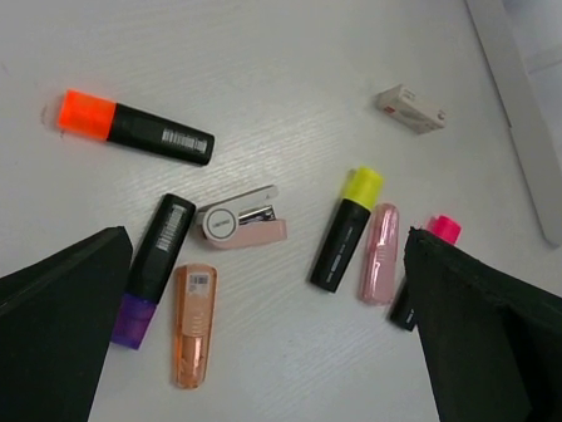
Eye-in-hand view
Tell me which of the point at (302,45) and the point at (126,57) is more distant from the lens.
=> the point at (302,45)
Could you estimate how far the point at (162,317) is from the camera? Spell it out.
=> fourteen inches
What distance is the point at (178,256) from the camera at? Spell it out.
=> fourteen inches
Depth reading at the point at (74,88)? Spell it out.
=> thirteen inches
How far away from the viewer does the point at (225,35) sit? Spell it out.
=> fifteen inches
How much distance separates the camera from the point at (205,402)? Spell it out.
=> fourteen inches
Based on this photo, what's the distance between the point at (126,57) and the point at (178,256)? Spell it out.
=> six inches
